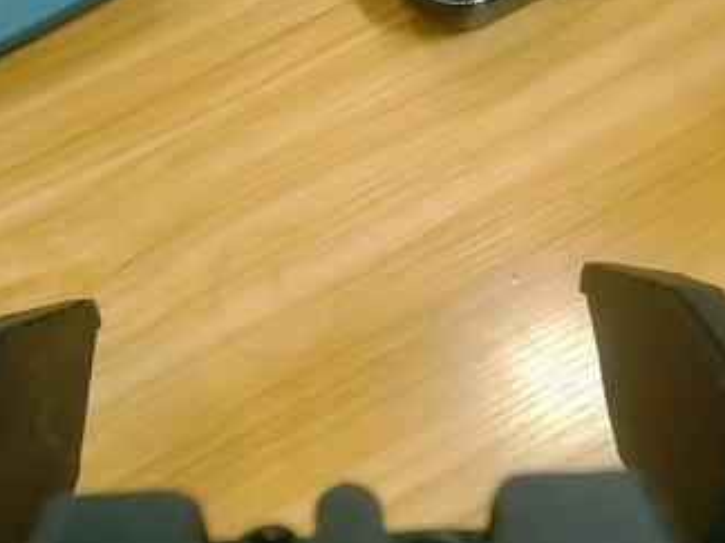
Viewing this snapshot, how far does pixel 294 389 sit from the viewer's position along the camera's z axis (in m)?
0.276

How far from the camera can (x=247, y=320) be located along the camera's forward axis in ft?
0.922

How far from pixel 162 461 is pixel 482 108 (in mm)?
211

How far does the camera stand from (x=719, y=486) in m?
0.084

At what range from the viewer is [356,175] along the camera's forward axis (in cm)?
30.2

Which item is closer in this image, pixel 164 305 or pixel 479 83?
pixel 164 305

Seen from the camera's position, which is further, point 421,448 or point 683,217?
point 683,217

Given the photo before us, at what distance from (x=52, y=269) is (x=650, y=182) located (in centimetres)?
26.7

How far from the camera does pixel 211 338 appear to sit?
0.278m

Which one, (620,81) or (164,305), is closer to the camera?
(164,305)

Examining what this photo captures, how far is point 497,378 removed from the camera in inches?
11.27

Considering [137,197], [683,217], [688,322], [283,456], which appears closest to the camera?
[688,322]

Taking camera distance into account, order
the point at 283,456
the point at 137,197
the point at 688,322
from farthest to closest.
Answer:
the point at 137,197, the point at 283,456, the point at 688,322

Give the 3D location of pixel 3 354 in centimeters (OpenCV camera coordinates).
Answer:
(-4.9, 1.1, 8.8)

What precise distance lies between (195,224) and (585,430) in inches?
7.49

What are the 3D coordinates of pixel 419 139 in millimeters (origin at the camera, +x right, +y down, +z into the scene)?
(25, -59, 309)

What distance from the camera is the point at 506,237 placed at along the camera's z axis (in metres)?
0.302

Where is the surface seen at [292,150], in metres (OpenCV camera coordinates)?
(-0.031, -0.053, 0.302)

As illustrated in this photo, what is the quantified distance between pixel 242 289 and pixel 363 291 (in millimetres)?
52

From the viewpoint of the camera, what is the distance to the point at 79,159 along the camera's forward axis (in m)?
0.291

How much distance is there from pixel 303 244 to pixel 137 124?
0.090m

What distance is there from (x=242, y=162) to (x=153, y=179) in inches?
1.56

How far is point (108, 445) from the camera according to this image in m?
0.262
